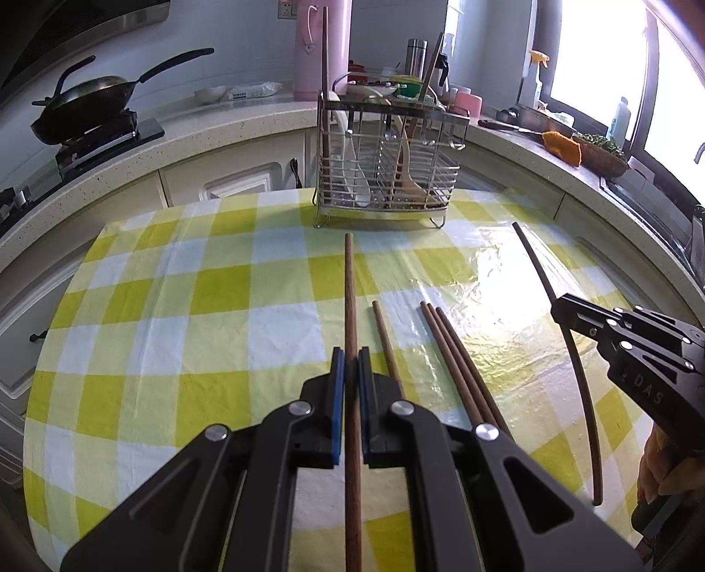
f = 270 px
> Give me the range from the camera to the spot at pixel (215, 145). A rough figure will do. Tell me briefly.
Approximately 0.36 m.
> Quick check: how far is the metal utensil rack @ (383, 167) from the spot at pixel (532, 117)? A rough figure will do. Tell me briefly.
About 0.72 m apart.
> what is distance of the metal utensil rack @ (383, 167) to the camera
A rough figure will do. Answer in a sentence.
It's roughly 0.27 m from the lens.
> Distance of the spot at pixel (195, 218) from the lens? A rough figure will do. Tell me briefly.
Somewhere near 0.31 m.
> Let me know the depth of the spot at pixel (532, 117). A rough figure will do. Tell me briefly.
About 0.57 m from the camera.
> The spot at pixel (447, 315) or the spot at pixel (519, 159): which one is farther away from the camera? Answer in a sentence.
I think the spot at pixel (519, 159).
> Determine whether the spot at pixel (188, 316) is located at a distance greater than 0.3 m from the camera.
no
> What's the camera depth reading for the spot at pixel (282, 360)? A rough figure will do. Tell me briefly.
Close to 0.19 m.
